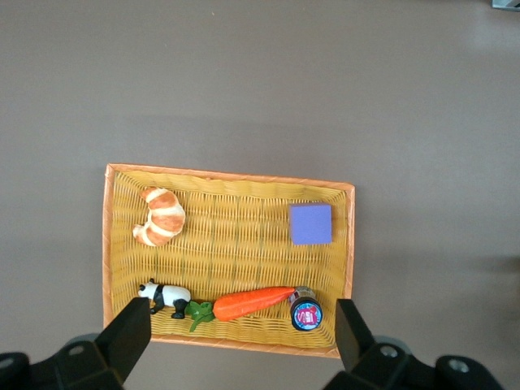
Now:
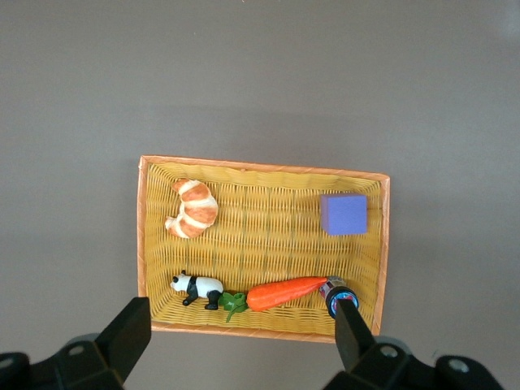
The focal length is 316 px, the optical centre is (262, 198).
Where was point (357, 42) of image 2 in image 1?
[325, 53]
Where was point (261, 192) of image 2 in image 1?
[229, 201]
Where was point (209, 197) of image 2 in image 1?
[176, 205]
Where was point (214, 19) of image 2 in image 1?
[184, 31]
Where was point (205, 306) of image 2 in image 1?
[172, 315]
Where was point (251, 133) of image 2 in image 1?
[220, 142]
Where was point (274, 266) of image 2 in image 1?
[242, 276]
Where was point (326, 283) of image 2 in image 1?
[293, 293]
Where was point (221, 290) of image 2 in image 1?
[188, 299]
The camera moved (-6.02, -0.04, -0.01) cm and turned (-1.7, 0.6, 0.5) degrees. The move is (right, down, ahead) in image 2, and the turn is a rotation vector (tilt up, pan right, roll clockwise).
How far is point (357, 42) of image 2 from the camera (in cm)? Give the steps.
Same point in image 1: (325, 53)
Lens distortion: small
Corrected for the turn = (325, 53) rotated by (1.7, -0.6, -0.5) degrees = (321, 41)
Shift in x = 321 − 357 = -36 px
Pixels from centre = 321 − 262 = 59 px
Depth = (focal length × move right − pixels from centre × move ahead) ÷ shift = (316 × (-6.02) − 59 × (-0.01)) ÷ (-36) = (-1902.32 − (-0.59)) ÷ (-36) = -1901.73 ÷ (-36) = 52.8 cm
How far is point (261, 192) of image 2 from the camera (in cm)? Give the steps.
Same point in image 1: (229, 201)
Lens distortion: small
Corrected for the turn = (229, 201) rotated by (1.7, -0.6, -0.5) degrees = (226, 192)
Shift in x = 226 − 261 = -35 px
Pixels from centre = 226 − 262 = -36 px
Depth = (focal length × move right − pixels from centre × move ahead) ÷ shift = (316 × (-6.02) − (-36) × (-0.01)) ÷ (-35) = (-1902.32 − 0.36) ÷ (-35) = -1902.68 ÷ (-35) = 54.4 cm
